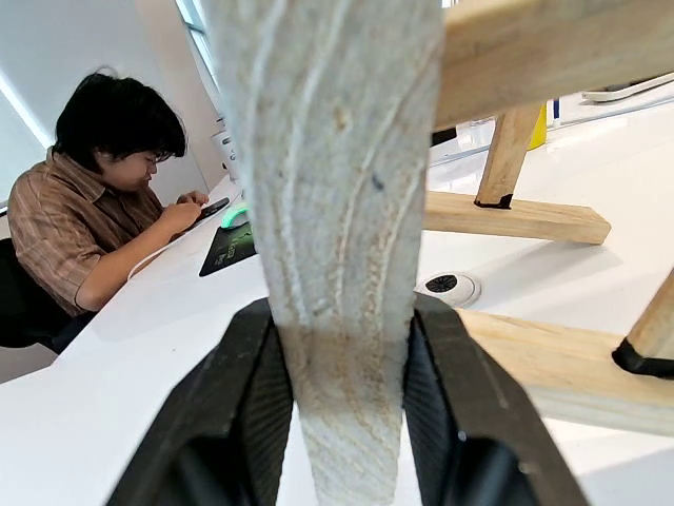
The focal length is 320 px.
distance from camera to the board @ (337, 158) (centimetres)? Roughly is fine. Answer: 6 cm
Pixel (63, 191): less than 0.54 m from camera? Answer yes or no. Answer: no
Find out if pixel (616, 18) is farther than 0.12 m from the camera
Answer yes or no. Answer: no
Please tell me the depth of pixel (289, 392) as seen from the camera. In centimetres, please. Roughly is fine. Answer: 8 cm
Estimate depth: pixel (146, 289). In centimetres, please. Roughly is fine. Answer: 61 cm
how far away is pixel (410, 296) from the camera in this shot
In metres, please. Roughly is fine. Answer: 0.07 m
